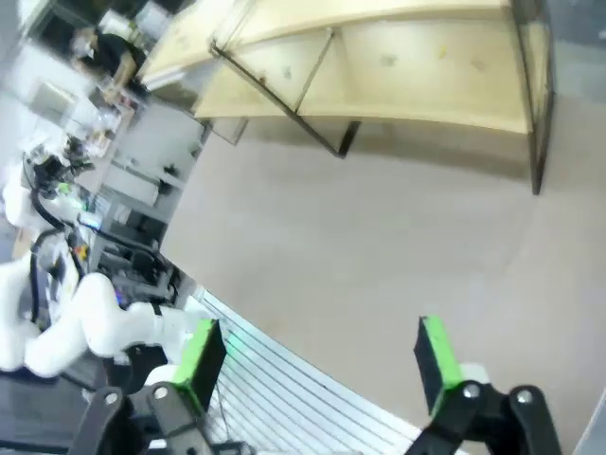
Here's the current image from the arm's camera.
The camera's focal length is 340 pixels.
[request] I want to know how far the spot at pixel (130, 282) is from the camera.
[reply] 228.4 cm
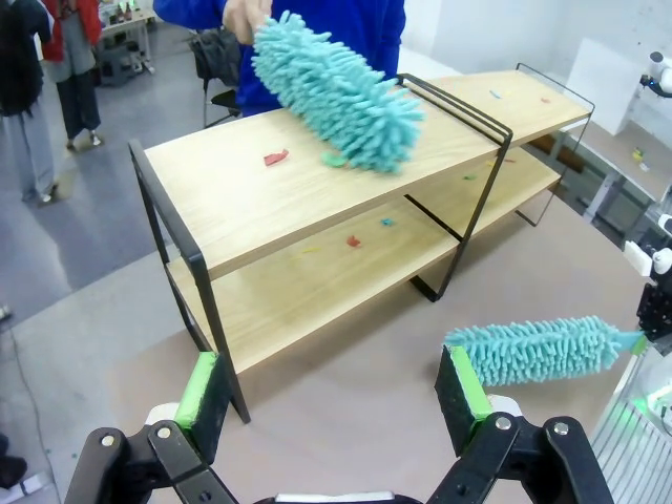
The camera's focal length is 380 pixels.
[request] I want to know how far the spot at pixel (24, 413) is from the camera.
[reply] 106.7 cm
